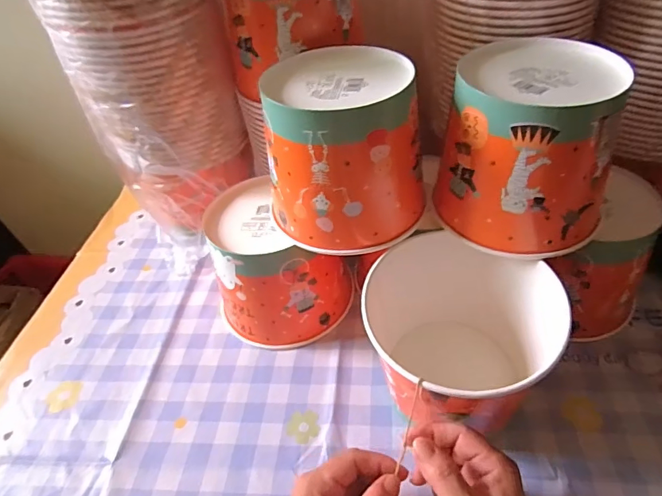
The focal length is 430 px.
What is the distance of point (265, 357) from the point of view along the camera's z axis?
0.49 meters

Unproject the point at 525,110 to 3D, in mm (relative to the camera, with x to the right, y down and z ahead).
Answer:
(141, -100, 299)

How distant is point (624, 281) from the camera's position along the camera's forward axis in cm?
39.9

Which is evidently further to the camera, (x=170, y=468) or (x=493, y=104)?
(x=170, y=468)

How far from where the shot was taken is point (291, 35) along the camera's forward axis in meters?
0.42

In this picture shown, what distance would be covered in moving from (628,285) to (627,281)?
0.01 m

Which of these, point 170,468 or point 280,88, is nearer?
point 280,88

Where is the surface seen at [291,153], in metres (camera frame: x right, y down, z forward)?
(-0.032, -0.078, 0.356)

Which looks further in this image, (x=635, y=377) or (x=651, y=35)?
(x=635, y=377)

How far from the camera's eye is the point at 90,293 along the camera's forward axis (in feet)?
1.96

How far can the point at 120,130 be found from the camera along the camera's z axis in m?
0.50

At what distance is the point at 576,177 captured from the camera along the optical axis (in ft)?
1.05

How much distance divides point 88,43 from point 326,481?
1.412 feet

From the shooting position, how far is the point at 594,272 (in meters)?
0.40

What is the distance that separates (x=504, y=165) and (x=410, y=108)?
0.09 m

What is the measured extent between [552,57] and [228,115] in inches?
14.06

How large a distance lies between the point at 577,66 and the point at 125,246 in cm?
62.7

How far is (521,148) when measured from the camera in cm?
31.0

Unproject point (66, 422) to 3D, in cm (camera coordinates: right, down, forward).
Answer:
(-27.2, 17.9, 47.3)

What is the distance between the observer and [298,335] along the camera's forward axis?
49.3 centimetres

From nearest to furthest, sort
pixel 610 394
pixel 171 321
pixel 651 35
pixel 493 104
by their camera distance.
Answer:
1. pixel 493 104
2. pixel 651 35
3. pixel 610 394
4. pixel 171 321

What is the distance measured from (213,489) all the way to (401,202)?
30.9 cm

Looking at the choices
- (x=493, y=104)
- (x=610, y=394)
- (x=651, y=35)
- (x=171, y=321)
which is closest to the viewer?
(x=493, y=104)
